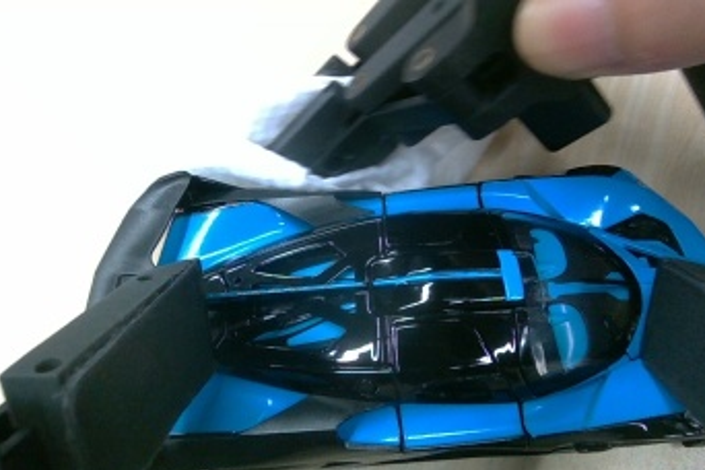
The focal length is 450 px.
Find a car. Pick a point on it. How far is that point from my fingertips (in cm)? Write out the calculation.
Where the fingertips would meet: at (419, 277), depth ≈ 11.4 cm
Car: at (427, 314), depth ≈ 9.7 cm
Ahead = object depth − fingertip depth = 9.7 − 11.4 = -1.7 cm
Right of the fingertips ≈ 0.0 cm
Down from the fingertips ≈ 0.7 cm
Distance = √(ahead² + right² + down²) = √((-1.7)² + 0.0² + 0.7²) = 1.8 cm
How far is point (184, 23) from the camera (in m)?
0.192
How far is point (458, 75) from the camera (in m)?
0.078
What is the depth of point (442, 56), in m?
0.078
